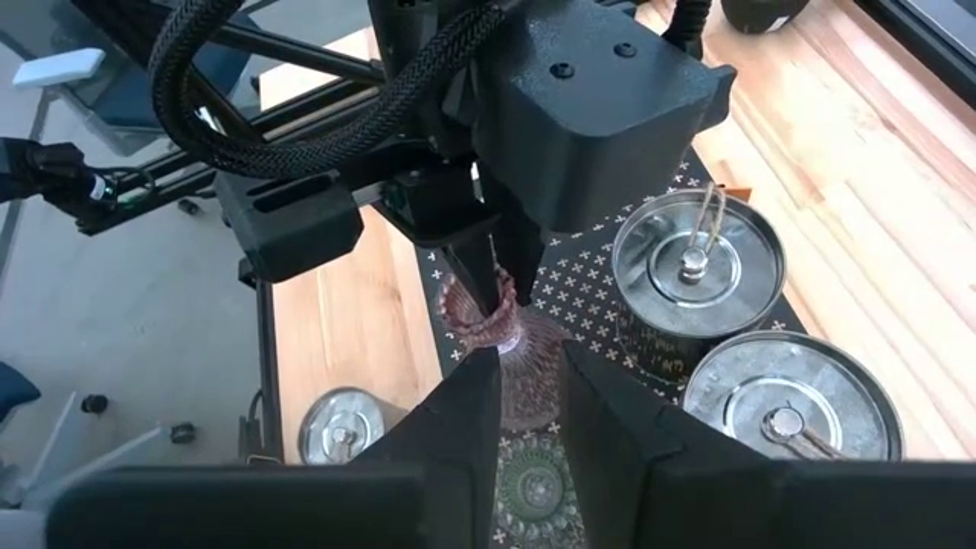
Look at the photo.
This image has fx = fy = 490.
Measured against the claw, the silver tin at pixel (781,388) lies right.
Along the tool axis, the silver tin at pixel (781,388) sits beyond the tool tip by 7.6 centimetres.
